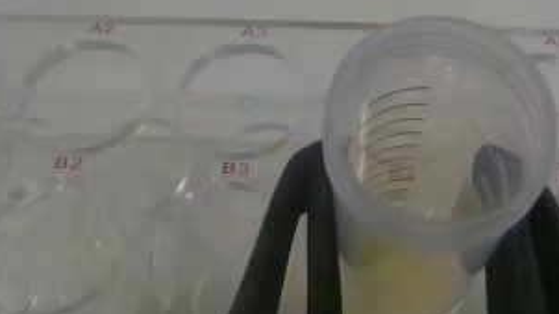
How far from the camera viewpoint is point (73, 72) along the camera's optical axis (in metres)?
0.227

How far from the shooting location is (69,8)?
0.251 meters

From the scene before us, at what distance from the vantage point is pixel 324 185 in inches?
4.46

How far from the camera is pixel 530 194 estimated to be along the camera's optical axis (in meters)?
0.087

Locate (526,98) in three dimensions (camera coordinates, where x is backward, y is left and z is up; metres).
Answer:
(-0.093, -0.040, 0.009)

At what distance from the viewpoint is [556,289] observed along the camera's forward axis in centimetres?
8.4

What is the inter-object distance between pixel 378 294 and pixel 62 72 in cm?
15.9

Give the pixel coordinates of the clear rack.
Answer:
(67,204)

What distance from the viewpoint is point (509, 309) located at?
8.7cm

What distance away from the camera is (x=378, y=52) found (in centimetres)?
9.8

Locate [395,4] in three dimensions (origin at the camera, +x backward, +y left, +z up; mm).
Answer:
(-238, -47, 60)

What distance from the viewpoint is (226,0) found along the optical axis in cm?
24.6
